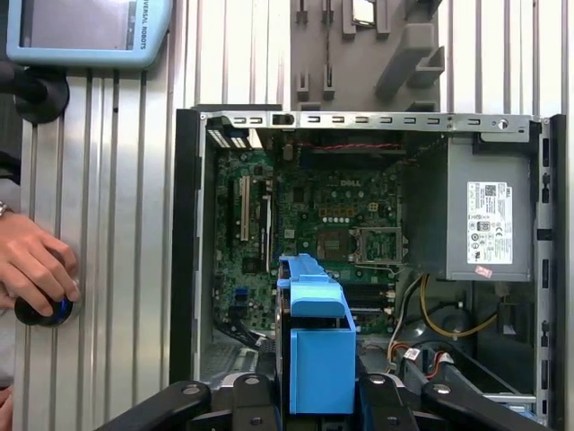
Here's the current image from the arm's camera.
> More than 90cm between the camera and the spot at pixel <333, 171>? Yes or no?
No.
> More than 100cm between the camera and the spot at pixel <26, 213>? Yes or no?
No.
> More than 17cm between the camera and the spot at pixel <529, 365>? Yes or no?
Yes.
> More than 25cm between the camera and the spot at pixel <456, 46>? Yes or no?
Yes.
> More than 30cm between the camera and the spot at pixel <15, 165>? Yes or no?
Yes.
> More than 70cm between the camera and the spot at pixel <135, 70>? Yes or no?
No.
